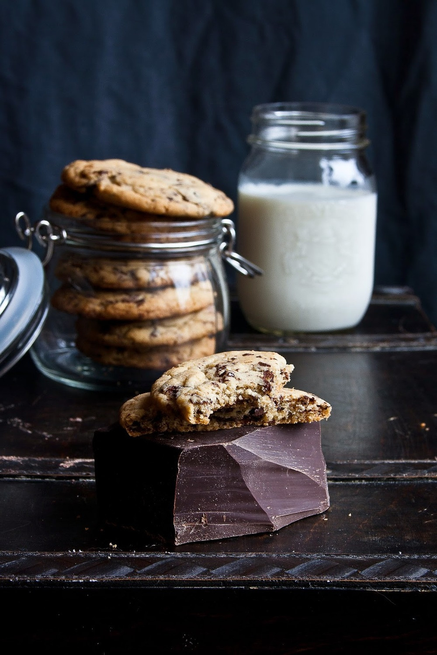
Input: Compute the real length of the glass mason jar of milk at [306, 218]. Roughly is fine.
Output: 13 centimeters
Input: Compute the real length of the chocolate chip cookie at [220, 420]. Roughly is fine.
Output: 9 centimeters
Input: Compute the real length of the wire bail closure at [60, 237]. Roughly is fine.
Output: 13 centimeters
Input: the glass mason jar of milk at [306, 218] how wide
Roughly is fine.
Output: 8 centimeters
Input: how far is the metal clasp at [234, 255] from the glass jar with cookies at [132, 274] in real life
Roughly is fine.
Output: 8 centimeters
